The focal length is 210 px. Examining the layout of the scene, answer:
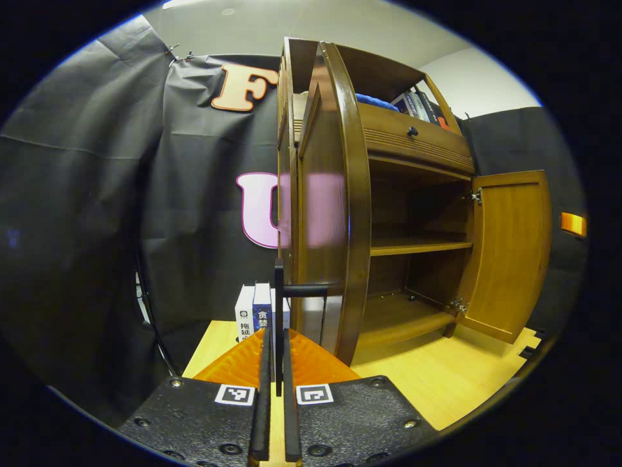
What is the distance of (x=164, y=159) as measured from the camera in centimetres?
43.3

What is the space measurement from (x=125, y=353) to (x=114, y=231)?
40.1 centimetres

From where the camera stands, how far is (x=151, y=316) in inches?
16.87

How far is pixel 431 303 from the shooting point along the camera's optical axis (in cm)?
64.9

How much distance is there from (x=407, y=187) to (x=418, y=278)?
410 millimetres

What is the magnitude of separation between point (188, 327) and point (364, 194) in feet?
2.33

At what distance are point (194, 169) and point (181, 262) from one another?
317 mm

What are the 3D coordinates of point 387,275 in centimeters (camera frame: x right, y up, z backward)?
(32.4, -19.4, -81.4)

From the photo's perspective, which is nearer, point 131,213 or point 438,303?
point 131,213

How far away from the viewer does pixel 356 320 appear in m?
0.12

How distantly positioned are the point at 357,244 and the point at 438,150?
0.49 meters

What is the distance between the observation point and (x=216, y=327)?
0.62 m

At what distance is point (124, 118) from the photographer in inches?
9.96

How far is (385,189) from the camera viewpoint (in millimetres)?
745

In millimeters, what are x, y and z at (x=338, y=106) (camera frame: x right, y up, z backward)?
(21, 91, -108)

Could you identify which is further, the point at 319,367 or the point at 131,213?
the point at 131,213

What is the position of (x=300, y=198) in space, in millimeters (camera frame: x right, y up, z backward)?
(-17, 69, -350)

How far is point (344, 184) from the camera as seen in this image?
115 millimetres

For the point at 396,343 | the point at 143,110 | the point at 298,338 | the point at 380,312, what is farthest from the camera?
the point at 380,312

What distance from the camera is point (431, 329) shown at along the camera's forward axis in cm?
48.5

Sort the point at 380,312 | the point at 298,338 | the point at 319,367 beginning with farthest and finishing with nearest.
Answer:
the point at 380,312, the point at 298,338, the point at 319,367

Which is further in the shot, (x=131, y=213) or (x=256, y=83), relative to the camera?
(x=256, y=83)

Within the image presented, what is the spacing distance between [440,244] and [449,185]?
0.800ft
